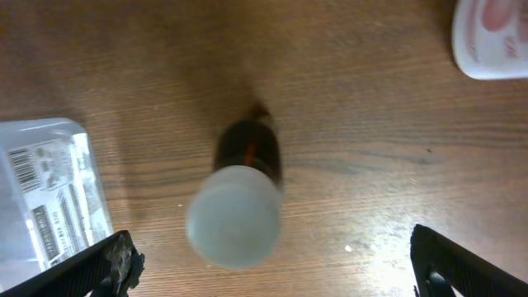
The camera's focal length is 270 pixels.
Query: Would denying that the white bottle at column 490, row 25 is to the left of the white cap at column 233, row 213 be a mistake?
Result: no
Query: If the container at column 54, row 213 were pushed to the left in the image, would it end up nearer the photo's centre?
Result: no
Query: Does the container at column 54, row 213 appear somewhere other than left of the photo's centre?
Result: no
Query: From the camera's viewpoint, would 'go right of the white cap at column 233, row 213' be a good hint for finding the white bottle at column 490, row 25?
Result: yes
